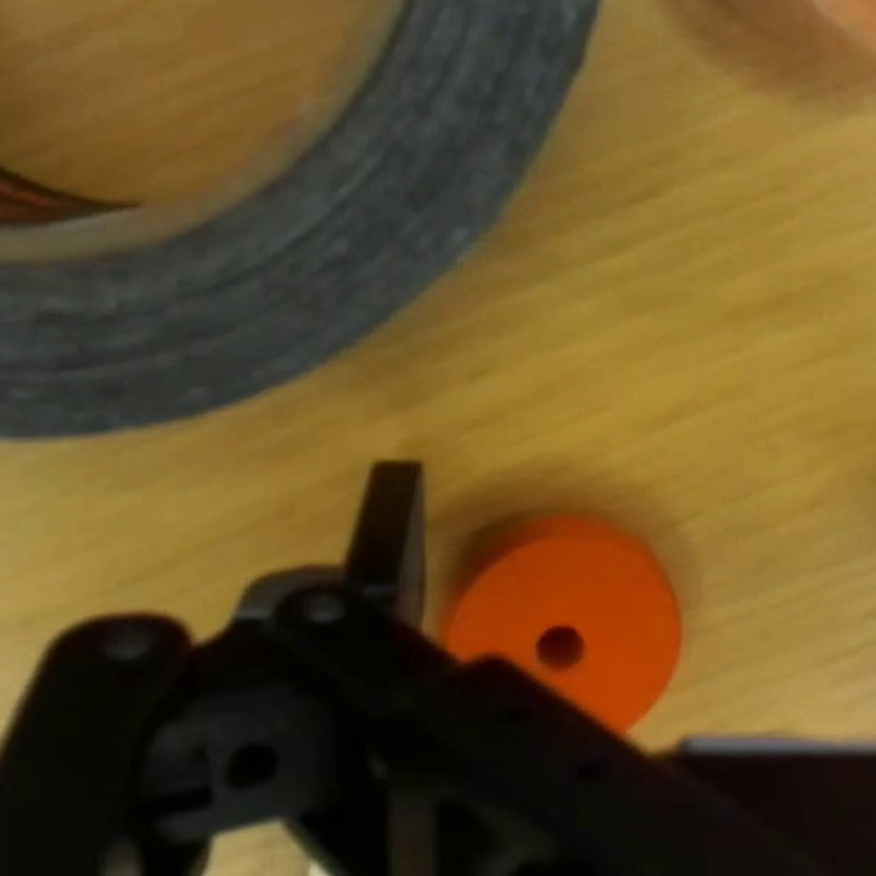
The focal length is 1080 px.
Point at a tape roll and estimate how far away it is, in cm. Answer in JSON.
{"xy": [117, 339], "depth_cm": 11.2}
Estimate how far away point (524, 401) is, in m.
0.165
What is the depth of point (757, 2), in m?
0.156
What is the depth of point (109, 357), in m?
0.112
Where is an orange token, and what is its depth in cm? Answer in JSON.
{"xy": [562, 608], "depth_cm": 16.3}
